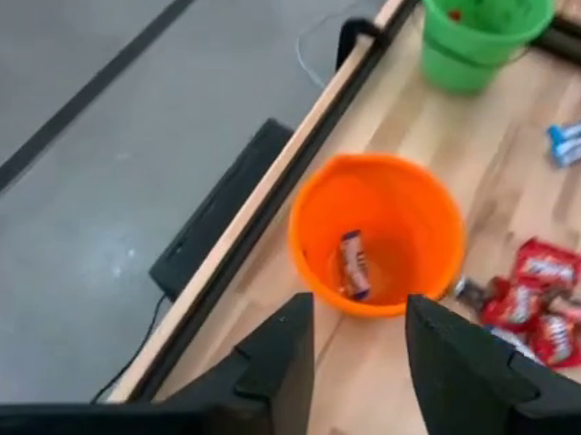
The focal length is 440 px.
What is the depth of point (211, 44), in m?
1.762
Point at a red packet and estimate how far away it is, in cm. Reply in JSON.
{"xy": [549, 263], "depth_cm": 54.8}
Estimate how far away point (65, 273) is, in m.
1.382
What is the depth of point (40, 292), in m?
1.356
